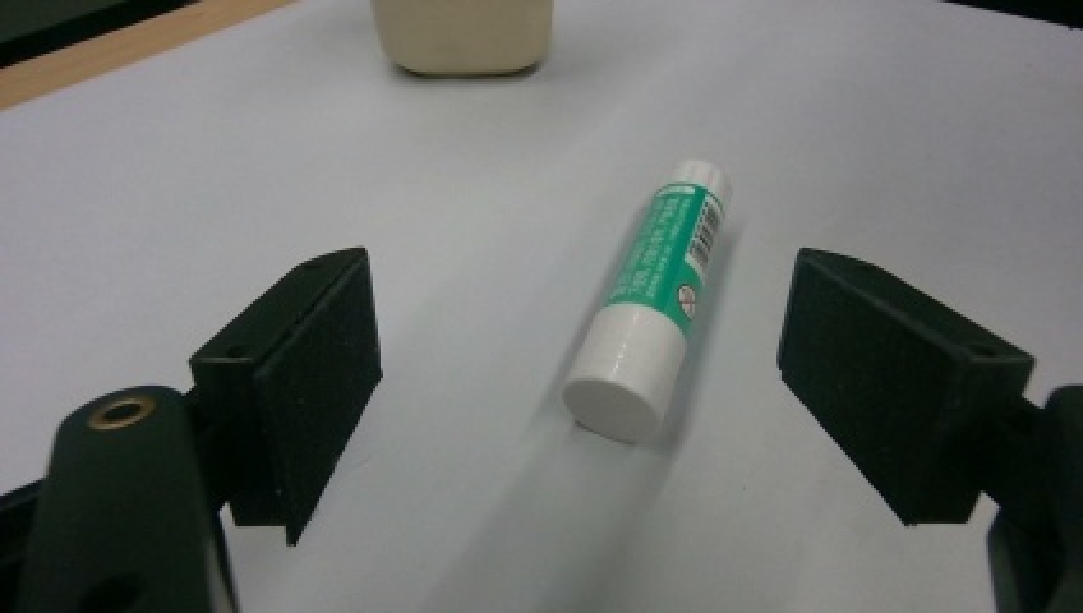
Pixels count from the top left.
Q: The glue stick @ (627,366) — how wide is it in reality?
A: 2.3 centimetres
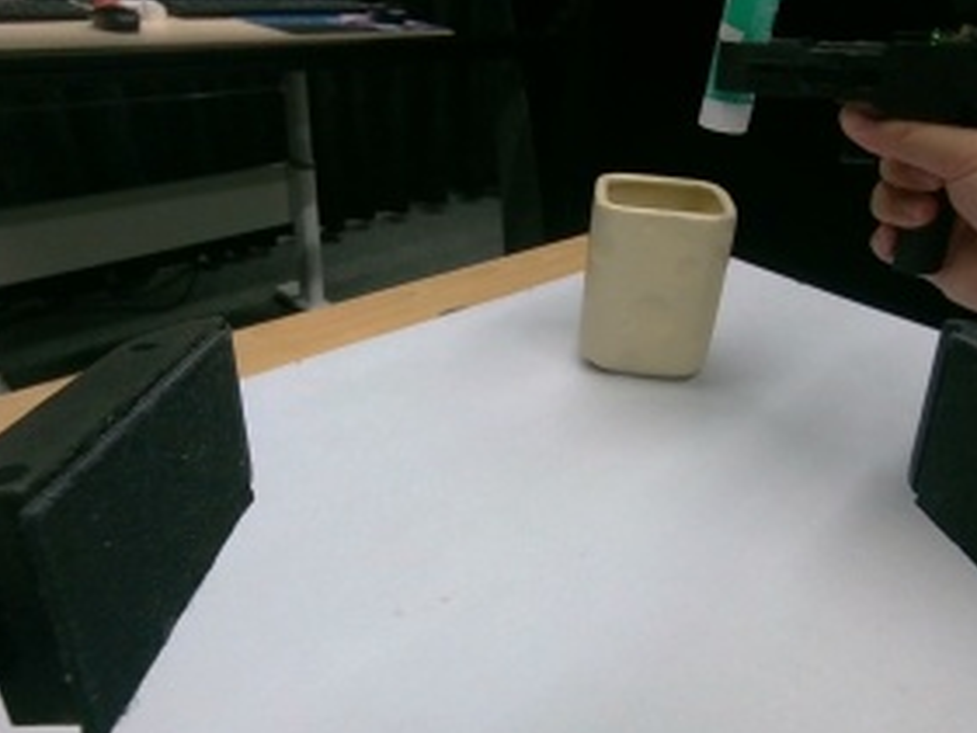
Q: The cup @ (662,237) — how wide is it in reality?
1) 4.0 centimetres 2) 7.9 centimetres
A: 2
